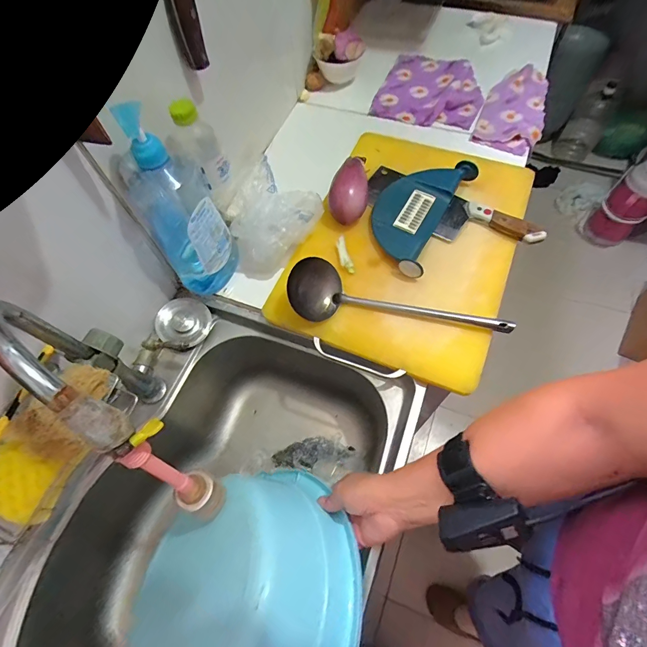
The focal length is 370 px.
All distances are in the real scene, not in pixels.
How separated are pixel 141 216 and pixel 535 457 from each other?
1.707ft

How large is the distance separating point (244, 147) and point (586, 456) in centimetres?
83.5

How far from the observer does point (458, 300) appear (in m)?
0.557

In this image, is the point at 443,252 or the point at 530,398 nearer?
the point at 530,398

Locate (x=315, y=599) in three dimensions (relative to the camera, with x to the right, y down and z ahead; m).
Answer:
(-0.008, 0.282, 0.376)

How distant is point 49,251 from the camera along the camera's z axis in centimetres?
39.2

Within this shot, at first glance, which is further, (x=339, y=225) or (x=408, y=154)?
(x=408, y=154)

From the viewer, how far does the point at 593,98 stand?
1.595 metres

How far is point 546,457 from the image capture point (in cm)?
29.7

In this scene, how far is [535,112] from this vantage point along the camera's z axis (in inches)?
29.49

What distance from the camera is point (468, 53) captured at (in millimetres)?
976

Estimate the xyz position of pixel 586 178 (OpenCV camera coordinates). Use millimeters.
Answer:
(1313, -721, 1830)

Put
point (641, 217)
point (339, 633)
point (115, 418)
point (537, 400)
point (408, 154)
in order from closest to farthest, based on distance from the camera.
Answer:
point (115, 418), point (537, 400), point (339, 633), point (408, 154), point (641, 217)

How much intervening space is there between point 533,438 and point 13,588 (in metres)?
0.632

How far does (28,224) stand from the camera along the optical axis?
364mm

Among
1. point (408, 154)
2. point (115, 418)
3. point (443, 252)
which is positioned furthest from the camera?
point (408, 154)

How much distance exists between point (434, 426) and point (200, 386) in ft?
2.830

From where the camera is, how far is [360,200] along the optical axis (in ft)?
1.978

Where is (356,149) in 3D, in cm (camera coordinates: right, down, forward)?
(6.5, -34.4, 72.6)

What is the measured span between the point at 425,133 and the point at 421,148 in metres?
0.089

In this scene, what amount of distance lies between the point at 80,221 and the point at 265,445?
0.458 metres

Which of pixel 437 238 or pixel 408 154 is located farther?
pixel 408 154

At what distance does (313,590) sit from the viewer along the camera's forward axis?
380 millimetres
